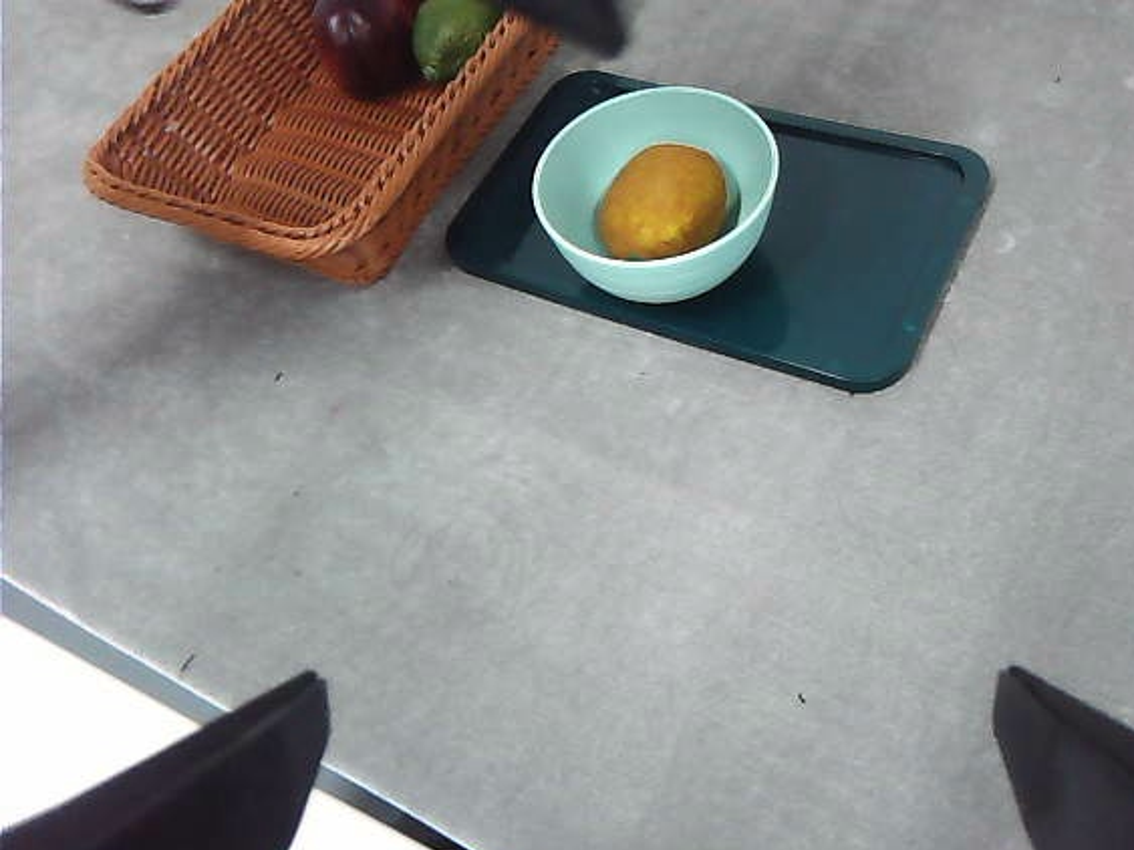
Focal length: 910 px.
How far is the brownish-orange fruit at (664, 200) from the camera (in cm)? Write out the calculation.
Real span: about 6.3 cm
Edges: (601, 205), (728, 197)
Span in pixels = sqrt((728 - 601)^2 + (205 - 197)^2) = 127 px
Distance = focal length * real span / span in pixels = 910 * 6.3 / 127 = 45.1 cm
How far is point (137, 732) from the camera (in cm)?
39.9
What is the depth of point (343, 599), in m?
0.415
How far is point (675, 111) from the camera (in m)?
0.467
